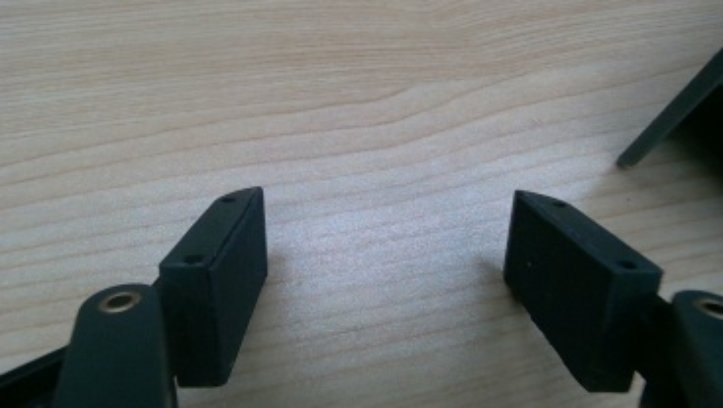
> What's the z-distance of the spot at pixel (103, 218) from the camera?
11.5 centimetres.
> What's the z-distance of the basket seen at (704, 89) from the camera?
9.9 centimetres.
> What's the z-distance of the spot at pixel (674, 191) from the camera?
12.6 centimetres.
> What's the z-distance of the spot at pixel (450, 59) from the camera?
14.7 centimetres.
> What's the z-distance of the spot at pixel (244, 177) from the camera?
12.2 centimetres.
